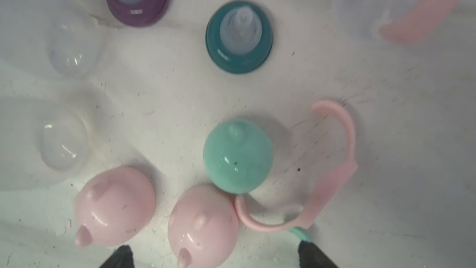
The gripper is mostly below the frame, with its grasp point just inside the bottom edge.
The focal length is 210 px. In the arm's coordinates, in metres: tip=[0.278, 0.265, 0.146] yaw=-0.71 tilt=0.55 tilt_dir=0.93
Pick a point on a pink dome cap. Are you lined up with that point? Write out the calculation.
Pink dome cap: at (203, 227)
Where the gripper would land: (220, 205)
Gap right in the picture ≈ -0.014 m
Gap up in the picture ≈ -0.015 m
Picture right, in the arm's axes = (cos(yaw), sin(yaw)) = (cos(-0.71), sin(-0.71)) = (0.758, -0.652)
Picture up, in the arm's axes = (-sin(yaw), cos(yaw)) = (0.652, 0.758)
Move = gap right · picture right + gap up · picture up = -0.014 · (0.758, -0.652) + (-0.015) · (0.652, 0.758) = (-0.020, -0.002) m
Goal = tip + move = (0.278, 0.265) + (-0.020, -0.002) = (0.258, 0.263) m
Length of the move = √((-0.020)² + (-0.002)²) = 0.02010 m
Lined up (within 0.02 m)? 0.02010 ≥ 0.02, so no
